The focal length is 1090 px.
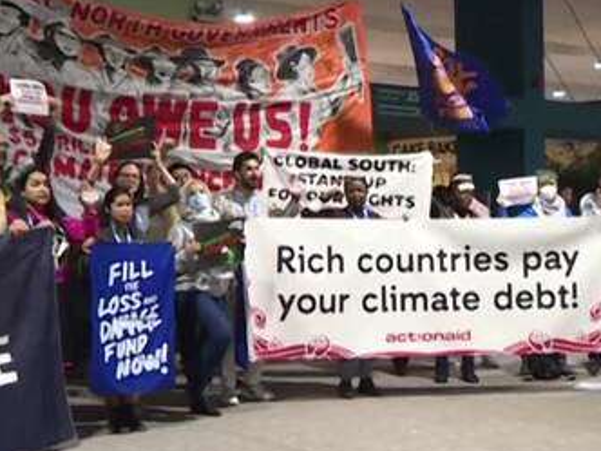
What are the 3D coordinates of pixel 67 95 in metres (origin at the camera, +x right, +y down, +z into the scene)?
(-1.66, -0.93, 7.84)

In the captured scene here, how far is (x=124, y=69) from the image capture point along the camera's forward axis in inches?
321

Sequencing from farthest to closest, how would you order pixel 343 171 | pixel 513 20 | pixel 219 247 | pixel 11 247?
pixel 513 20 → pixel 343 171 → pixel 219 247 → pixel 11 247

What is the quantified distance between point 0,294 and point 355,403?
2646 mm

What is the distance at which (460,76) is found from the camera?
384 inches

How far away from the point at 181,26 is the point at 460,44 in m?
7.07

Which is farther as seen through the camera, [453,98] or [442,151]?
[442,151]

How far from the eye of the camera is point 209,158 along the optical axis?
8.46 metres

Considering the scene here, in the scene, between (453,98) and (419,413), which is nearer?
(419,413)

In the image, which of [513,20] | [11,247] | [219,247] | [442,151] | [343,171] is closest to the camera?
[11,247]

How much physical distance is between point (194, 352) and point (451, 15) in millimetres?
13472

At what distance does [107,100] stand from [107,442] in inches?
117

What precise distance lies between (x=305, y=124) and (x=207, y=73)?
90cm

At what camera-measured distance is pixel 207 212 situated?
7382 mm

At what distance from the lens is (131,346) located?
6.31m

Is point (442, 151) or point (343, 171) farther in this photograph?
point (442, 151)

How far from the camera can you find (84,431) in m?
6.32

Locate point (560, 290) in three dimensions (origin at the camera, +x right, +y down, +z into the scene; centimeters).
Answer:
(182, 46, 762)

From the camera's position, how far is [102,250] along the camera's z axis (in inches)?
244

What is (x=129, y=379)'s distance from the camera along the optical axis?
629 centimetres

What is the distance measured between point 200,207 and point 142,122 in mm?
685

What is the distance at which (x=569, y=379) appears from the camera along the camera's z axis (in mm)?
8133

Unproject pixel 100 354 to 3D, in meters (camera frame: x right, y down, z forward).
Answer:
(-1.12, 0.72, 6.12)
